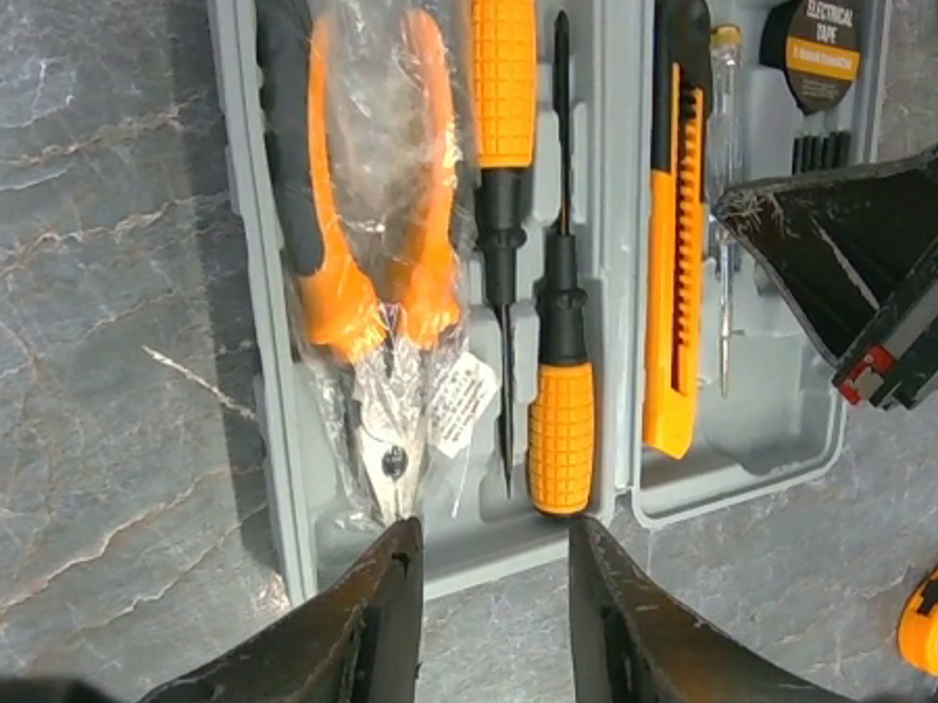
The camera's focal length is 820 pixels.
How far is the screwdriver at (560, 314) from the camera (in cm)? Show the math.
Real span ≈ 16.1 cm
Edges: (560, 13), (560, 514)
Span in pixels = 514 − 13 = 501 px
Depth = focal length × real span ÷ span in pixels = 820 × 16.1 ÷ 501 = 26.4 cm
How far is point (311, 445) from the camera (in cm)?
25.4
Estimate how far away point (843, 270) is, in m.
0.257
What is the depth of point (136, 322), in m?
0.219
